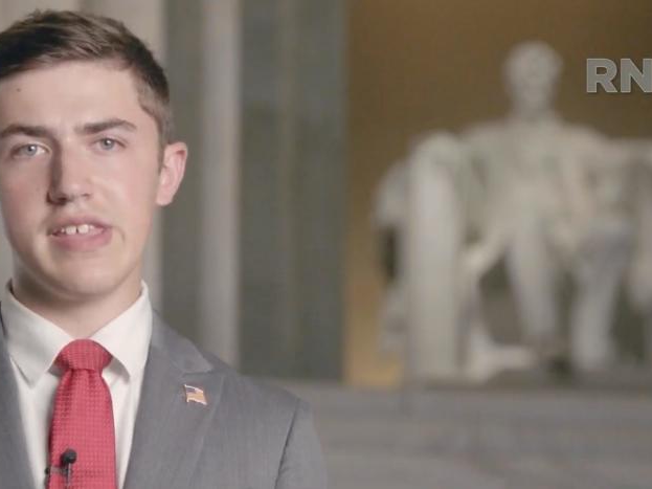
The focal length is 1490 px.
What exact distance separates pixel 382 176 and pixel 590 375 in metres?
3.82

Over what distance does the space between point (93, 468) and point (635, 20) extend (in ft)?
36.6

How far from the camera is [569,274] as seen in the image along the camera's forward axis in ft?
29.7

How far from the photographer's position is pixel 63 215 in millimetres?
1268

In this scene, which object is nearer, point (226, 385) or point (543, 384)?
point (226, 385)

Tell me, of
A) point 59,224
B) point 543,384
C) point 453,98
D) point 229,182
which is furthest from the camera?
point 453,98

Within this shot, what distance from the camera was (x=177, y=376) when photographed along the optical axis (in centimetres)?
138

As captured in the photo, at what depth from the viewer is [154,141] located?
136 centimetres

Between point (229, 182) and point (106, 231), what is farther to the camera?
point (229, 182)

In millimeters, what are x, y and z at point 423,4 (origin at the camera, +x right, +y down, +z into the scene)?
(810, -1995, 12432)

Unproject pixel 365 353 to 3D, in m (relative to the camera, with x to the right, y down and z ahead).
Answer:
(0.32, 0.87, 11.97)

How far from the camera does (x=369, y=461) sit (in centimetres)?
441

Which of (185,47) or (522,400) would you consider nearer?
(522,400)

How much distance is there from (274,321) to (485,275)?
1.46 metres

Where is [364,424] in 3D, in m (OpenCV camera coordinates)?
(0.13, 0.59, 4.92)

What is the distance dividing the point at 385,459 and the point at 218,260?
3091 millimetres

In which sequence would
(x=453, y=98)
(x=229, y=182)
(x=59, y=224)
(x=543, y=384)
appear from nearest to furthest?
(x=59, y=224)
(x=229, y=182)
(x=543, y=384)
(x=453, y=98)

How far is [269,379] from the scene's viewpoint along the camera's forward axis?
725 centimetres

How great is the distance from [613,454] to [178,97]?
3.60 metres

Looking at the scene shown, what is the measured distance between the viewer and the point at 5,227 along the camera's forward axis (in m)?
1.30

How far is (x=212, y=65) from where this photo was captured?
757cm

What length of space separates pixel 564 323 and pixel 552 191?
33.9 inches

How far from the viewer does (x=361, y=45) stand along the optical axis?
12567 millimetres
